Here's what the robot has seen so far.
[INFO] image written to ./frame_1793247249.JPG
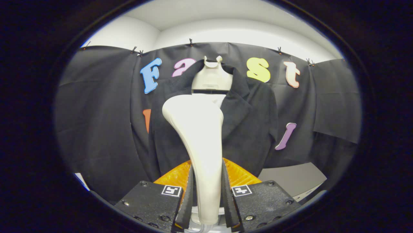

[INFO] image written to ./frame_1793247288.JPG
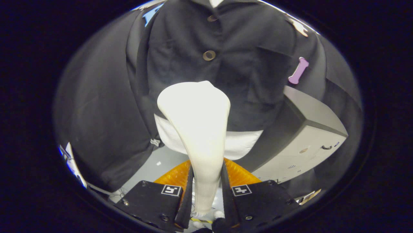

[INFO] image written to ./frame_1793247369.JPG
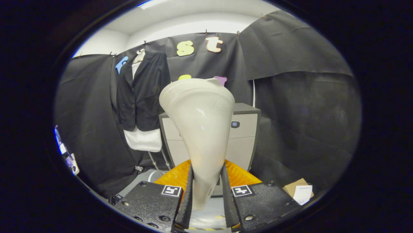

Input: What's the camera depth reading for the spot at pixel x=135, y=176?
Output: 1015 millimetres
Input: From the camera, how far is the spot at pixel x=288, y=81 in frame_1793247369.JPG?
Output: 516 millimetres
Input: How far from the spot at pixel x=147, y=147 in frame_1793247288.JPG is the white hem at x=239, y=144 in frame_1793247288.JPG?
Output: 1294 millimetres
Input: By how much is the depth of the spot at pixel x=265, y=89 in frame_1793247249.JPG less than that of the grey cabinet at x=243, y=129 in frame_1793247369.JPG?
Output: 256 millimetres
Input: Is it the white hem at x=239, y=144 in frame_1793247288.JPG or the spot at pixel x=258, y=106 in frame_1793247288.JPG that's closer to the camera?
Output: the spot at pixel x=258, y=106 in frame_1793247288.JPG
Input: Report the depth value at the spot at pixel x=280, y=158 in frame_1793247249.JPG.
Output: 764 millimetres
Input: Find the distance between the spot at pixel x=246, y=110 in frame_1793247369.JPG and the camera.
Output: 510 millimetres
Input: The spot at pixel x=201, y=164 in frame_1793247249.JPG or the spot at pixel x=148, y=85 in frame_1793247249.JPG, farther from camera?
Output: the spot at pixel x=148, y=85 in frame_1793247249.JPG
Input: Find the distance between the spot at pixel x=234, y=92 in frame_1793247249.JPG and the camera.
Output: 271 millimetres
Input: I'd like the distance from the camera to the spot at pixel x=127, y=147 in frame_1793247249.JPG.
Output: 737 millimetres
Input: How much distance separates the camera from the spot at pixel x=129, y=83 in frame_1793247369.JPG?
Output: 528 millimetres
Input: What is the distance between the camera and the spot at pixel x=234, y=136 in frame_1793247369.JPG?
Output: 544 millimetres
